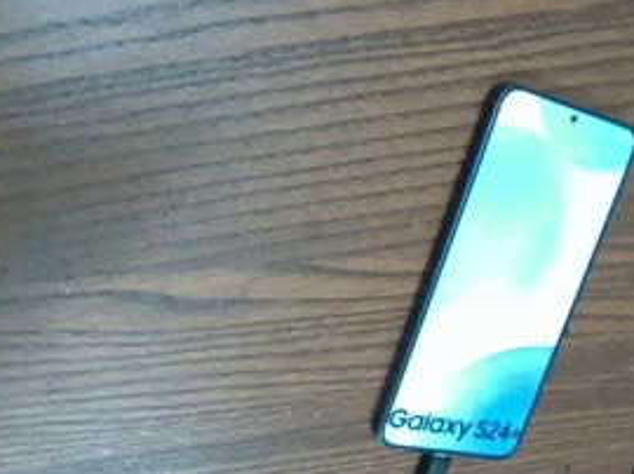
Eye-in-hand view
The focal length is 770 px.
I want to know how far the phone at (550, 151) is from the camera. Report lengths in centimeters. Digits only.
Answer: 30.8
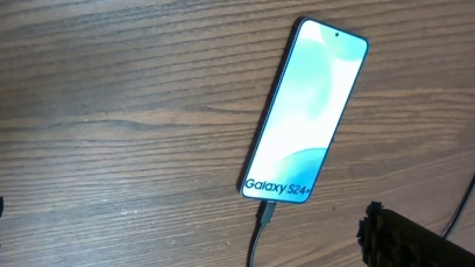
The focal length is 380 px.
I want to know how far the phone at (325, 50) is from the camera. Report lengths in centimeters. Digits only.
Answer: 30.8
